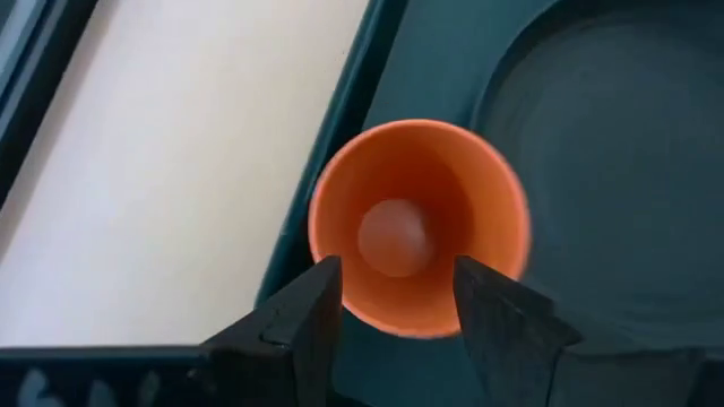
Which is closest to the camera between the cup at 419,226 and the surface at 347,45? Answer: The cup at 419,226
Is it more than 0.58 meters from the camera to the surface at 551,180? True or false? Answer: False
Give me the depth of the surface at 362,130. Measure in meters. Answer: 0.257 meters
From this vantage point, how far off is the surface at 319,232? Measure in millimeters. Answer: 140 millimeters
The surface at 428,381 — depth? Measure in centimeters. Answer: 23.0 centimeters
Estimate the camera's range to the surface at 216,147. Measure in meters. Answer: 0.255 meters
